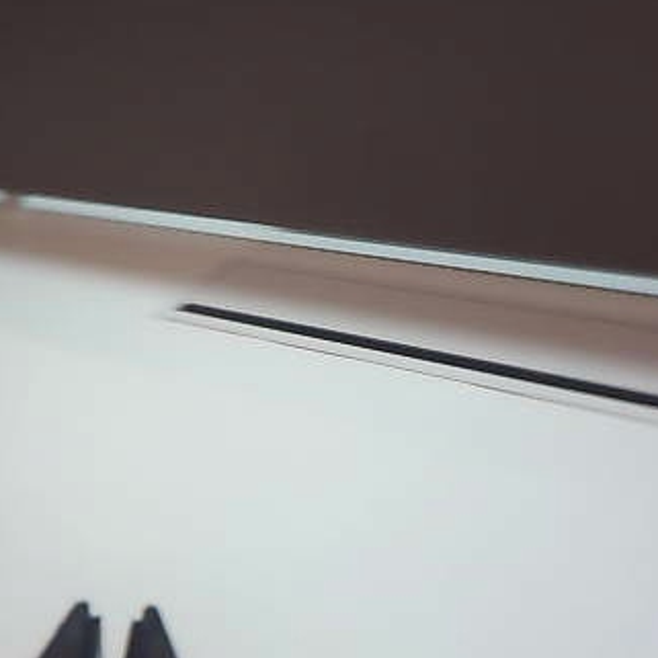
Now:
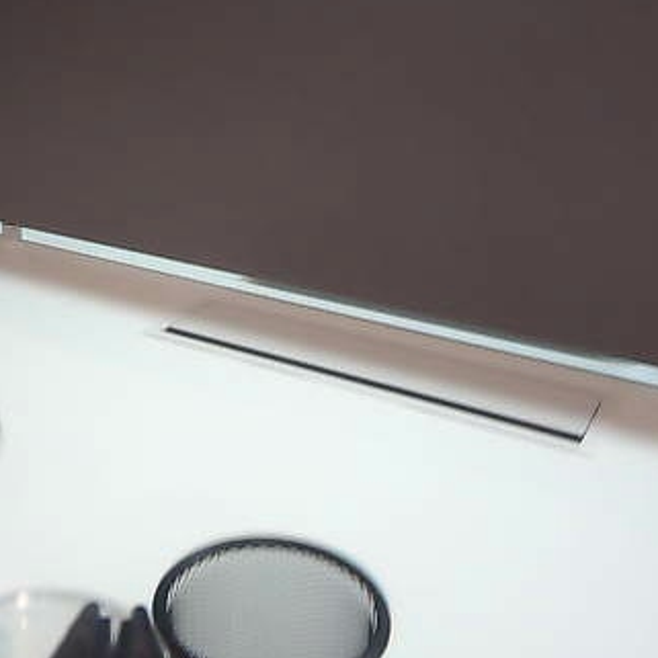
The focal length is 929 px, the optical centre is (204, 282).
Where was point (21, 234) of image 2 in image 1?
[20, 203]
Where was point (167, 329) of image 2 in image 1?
[185, 306]
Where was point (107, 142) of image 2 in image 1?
[95, 87]
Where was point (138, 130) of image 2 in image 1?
[126, 68]
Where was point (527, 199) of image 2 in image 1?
[613, 97]
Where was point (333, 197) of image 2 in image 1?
[363, 123]
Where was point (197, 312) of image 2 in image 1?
[218, 279]
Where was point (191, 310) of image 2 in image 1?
[211, 277]
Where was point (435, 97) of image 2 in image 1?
out of view
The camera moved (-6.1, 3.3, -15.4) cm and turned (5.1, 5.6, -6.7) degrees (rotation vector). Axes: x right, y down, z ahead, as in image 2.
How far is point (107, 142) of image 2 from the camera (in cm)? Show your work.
Match in image 1: (95, 87)
Lens distortion: small
Without the rotation = (95, 87) rotated by (-5.1, -5.6, 6.7) degrees = (23, 153)
Disparity in x = 23 - 107 = -84 px
Pixels from centre = 23 - 204 = -181 px
Depth = (focal length * move right - pixels from centre * move ahead) / disparity = (929 * (-6.1) - (-181) * (-15.4)) / (-84) = (-5666.9 - 2787.4) / (-84) = -8454.3 / (-84) = 100.6 cm
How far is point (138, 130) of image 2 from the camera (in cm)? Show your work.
Match in image 1: (126, 68)
Lens distortion: small
Without the rotation = (126, 68) rotated by (-5.1, -5.6, 6.7) degrees = (56, 139)
Disparity in x = 56 - 138 = -82 px
Pixels from centre = 56 - 204 = -148 px
Depth = (focal length * move right - pixels from centre * move ahead) / disparity = (929 * (-6.1) - (-148) * (-15.4)) / (-82) = (-5666.9 - 2279.2) / (-82) = -7946.1 / (-82) = 96.9 cm
